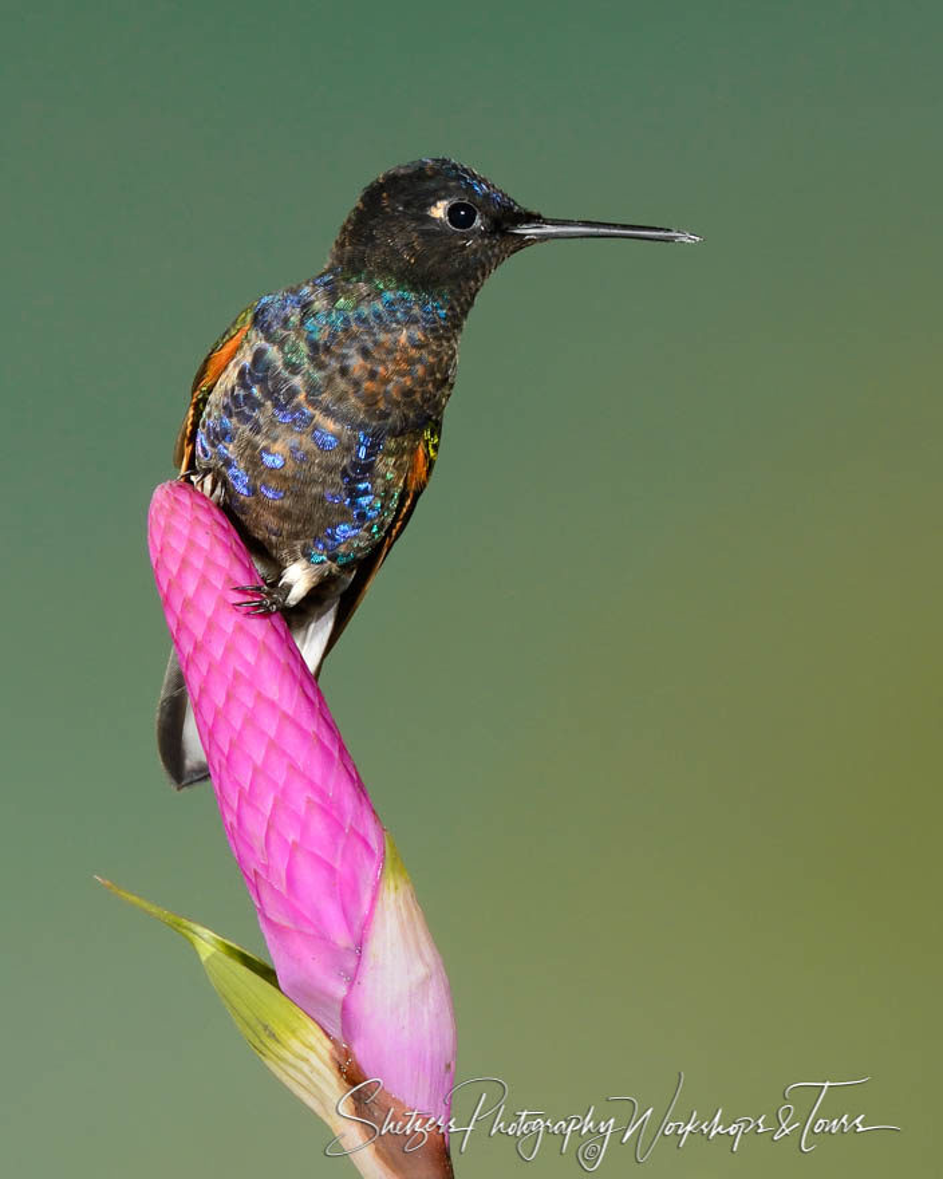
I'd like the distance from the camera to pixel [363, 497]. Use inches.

From where the picture was taken, pixel [363, 497] is about 7.5 in away.

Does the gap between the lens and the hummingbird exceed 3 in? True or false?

True.

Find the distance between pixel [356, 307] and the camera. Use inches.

The scene depth at pixel [356, 307] is 7.5 in.

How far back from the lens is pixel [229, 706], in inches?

Pixel [229, 706] is at a depth of 6.8 in.

